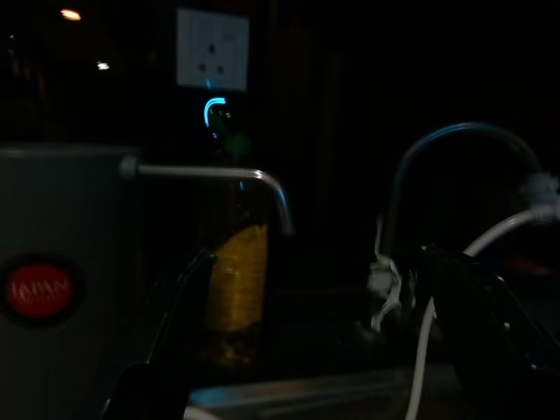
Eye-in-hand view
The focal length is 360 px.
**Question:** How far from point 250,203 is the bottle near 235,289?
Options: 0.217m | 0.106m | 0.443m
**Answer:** 0.106m

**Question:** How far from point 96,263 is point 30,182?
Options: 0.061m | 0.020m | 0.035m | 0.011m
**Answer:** 0.061m

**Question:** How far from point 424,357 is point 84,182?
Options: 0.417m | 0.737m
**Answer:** 0.417m

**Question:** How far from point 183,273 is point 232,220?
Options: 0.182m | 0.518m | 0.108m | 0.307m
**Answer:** 0.307m

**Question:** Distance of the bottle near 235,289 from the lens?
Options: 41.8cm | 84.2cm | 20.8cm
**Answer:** 41.8cm

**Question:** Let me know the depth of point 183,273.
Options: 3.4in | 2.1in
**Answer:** 3.4in

